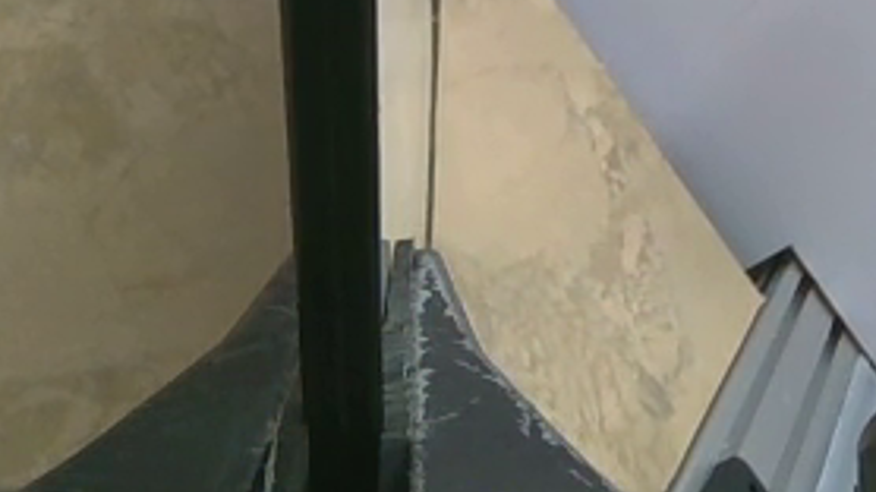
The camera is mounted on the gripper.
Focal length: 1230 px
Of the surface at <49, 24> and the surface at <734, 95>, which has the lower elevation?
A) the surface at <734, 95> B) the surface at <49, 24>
B)
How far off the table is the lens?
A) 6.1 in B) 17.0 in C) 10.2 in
C)
